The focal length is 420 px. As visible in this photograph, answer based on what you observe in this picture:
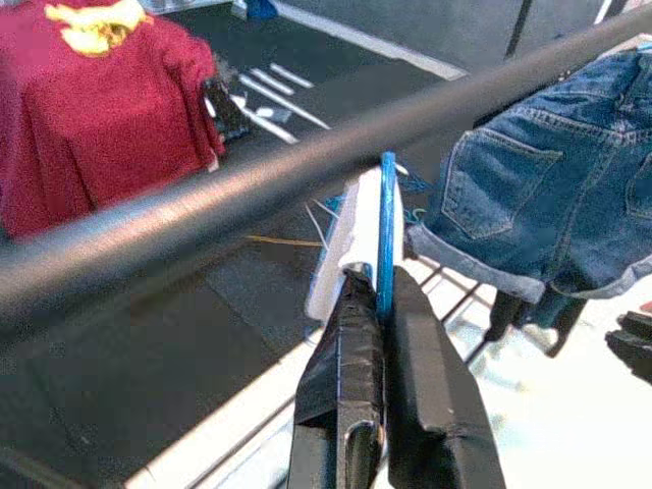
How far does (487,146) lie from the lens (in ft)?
1.603

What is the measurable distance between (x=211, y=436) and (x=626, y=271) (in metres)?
0.865

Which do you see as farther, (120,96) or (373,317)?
(120,96)

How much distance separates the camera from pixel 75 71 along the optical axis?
1.051m

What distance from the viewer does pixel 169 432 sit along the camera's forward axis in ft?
3.014

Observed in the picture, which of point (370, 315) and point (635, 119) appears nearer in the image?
point (370, 315)

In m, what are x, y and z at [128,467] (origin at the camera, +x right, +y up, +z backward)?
(-0.427, -0.477, -0.864)

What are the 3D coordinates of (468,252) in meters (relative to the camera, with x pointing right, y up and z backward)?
(0.182, -0.013, -0.541)

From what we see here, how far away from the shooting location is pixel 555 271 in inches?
22.99

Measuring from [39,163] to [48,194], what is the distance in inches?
3.11

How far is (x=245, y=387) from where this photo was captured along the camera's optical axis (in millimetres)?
1005

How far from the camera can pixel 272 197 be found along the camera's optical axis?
12.1 cm

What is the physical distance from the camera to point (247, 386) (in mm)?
1007

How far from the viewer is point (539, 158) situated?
1.619ft

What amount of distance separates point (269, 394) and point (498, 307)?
23.24 inches

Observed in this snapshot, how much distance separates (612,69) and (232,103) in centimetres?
95.0

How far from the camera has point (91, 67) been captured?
1076 mm

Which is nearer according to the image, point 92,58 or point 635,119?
point 635,119

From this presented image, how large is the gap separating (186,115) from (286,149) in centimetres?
116.5

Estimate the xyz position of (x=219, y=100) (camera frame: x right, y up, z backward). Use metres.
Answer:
(-0.306, 0.394, -1.133)

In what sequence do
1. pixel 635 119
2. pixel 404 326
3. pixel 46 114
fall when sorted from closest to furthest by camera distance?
pixel 404 326
pixel 635 119
pixel 46 114

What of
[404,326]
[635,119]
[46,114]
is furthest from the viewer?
[46,114]

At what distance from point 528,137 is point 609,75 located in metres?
0.099
